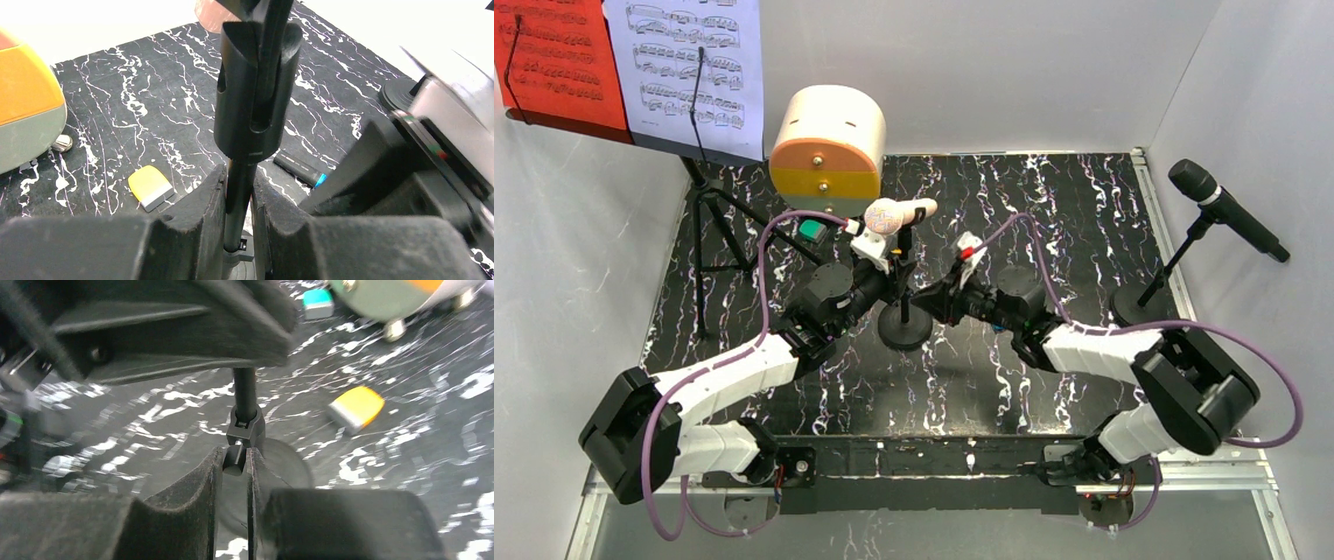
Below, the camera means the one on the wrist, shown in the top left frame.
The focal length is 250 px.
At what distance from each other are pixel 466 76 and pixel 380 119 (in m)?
0.054

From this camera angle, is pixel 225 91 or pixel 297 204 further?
pixel 297 204

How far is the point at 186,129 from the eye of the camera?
0.412 m

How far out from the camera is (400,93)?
0.501m

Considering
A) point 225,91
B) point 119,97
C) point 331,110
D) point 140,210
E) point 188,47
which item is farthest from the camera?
point 188,47

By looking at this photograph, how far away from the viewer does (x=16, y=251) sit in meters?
0.030

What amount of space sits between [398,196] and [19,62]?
0.331 m

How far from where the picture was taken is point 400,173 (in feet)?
0.443

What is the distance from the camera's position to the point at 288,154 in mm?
395

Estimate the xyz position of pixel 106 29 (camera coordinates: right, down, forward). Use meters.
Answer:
(-0.273, -0.225, 0.500)

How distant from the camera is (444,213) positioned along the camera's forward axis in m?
0.102

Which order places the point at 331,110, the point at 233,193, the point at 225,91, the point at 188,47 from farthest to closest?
1. the point at 188,47
2. the point at 331,110
3. the point at 233,193
4. the point at 225,91

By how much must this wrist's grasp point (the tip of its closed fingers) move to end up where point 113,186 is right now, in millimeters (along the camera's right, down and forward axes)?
(-175, 43, 194)

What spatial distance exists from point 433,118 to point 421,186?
0.041 metres

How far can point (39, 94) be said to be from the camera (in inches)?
10.67

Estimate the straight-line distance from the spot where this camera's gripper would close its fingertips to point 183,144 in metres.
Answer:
0.262

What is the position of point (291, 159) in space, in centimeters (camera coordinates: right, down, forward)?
(7.5, 2.6, 38.7)

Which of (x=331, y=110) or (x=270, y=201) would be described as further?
(x=331, y=110)

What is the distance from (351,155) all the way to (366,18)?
620 mm

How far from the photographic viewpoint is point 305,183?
0.380 m

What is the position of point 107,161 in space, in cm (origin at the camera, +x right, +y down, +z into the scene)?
(-19.6, 2.8, 36.4)

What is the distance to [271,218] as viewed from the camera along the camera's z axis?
0.247ft

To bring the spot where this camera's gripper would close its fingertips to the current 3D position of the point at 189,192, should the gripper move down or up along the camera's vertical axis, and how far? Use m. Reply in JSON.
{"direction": "down", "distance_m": 0.052}

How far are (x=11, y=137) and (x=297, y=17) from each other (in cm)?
63.6

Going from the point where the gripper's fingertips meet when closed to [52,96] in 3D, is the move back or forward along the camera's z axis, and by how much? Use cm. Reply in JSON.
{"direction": "forward", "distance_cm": 13.2}

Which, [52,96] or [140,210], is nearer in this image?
[52,96]

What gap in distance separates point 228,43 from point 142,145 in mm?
348
